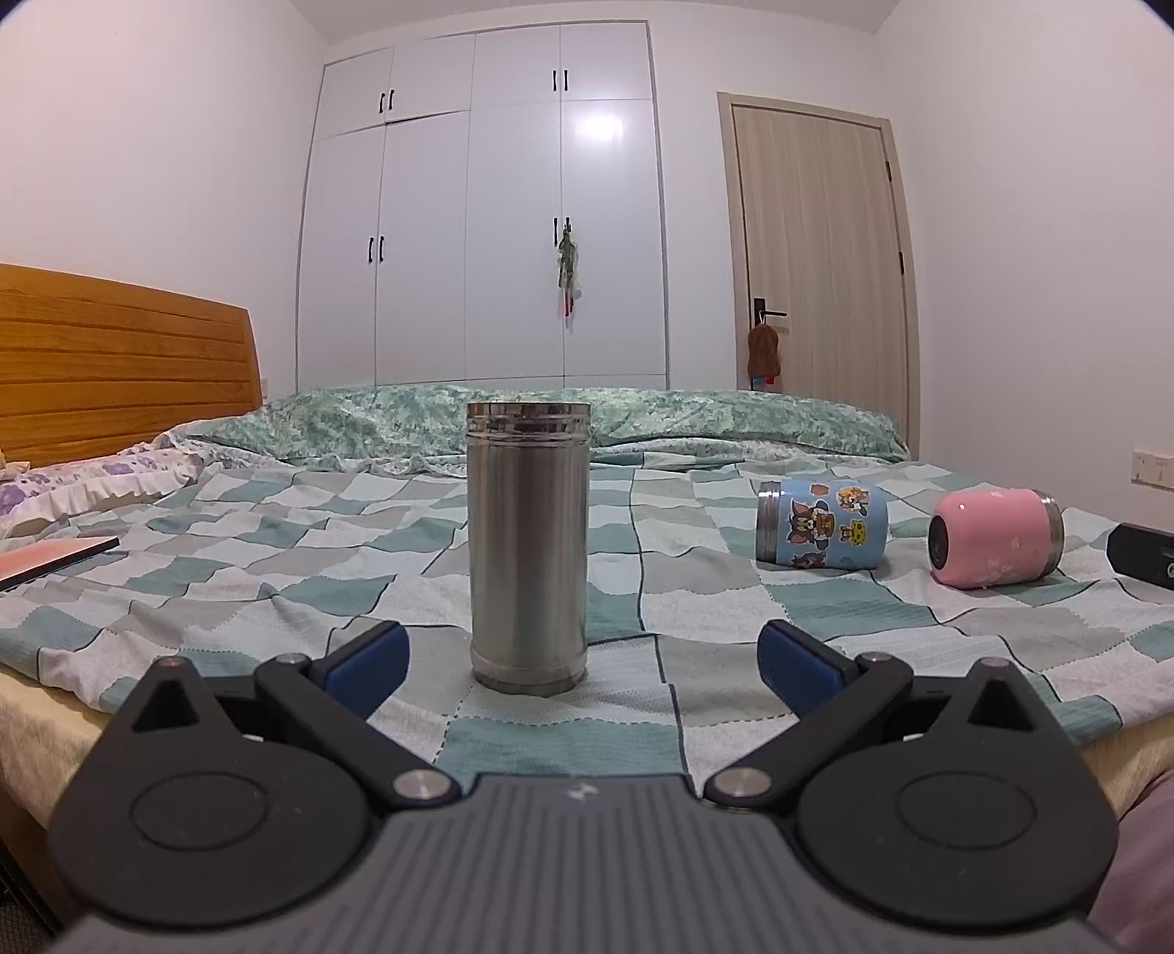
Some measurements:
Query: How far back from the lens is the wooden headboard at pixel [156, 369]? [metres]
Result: It's 1.297 m away.
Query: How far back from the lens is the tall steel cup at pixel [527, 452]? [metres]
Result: It's 0.255 m away.
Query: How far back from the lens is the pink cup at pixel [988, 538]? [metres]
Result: It's 0.349 m away.
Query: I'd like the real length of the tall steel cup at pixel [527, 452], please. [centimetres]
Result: I'd put the tall steel cup at pixel [527, 452] at 14.4 cm.
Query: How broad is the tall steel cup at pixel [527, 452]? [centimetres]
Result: My estimate is 5.9 cm.
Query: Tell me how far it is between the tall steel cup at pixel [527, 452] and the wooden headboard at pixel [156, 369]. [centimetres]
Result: My estimate is 170.9 cm.
